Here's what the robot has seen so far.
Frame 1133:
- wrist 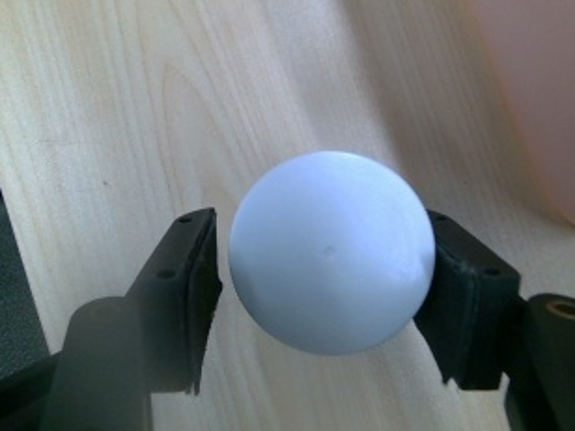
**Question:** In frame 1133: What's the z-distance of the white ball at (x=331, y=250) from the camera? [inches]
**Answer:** 3.0 inches

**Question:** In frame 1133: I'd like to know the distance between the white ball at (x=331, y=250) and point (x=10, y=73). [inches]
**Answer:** 5.4 inches

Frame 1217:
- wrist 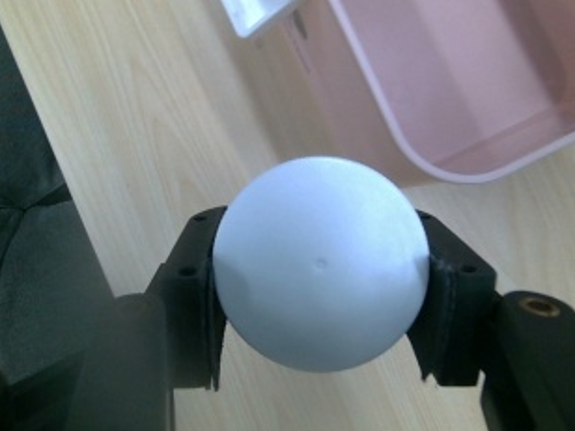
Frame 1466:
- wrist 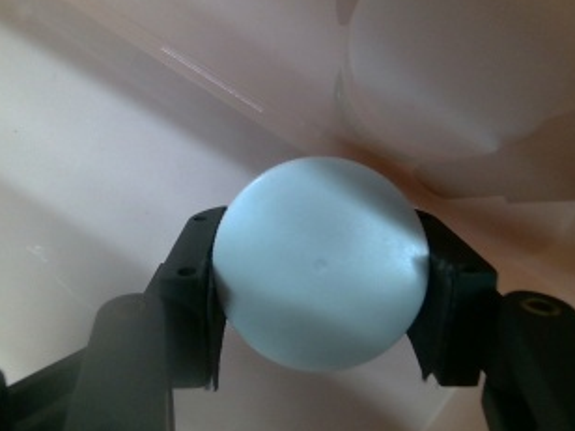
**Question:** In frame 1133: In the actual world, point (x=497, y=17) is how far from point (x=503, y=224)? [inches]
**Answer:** 2.5 inches

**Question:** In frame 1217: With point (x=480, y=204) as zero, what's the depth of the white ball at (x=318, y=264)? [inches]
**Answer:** -7.0 inches

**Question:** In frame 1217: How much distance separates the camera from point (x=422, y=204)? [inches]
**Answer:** 10.1 inches

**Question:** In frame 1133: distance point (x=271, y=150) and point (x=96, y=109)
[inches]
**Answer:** 2.5 inches

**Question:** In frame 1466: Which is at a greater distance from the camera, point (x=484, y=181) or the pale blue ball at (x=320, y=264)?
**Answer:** point (x=484, y=181)

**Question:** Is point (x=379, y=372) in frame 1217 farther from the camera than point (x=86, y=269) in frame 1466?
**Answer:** yes

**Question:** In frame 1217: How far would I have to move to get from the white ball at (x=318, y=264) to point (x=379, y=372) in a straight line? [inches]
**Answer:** 8.1 inches

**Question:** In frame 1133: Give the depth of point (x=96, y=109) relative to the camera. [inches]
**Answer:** 5.4 inches

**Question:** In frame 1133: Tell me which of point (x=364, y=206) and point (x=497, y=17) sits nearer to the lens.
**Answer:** point (x=364, y=206)

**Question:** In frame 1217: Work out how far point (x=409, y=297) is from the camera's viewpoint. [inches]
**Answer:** 3.2 inches

